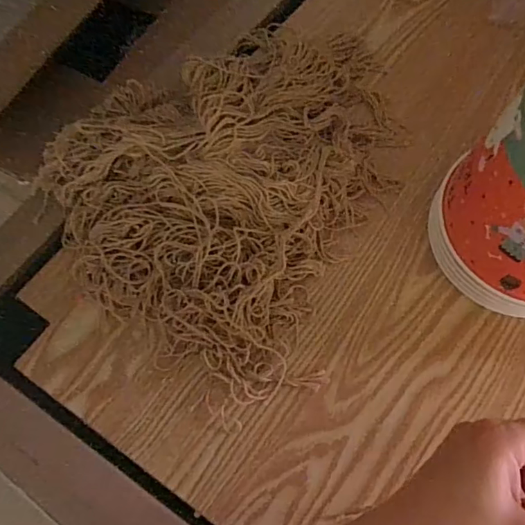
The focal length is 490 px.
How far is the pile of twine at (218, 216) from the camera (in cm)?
44.3
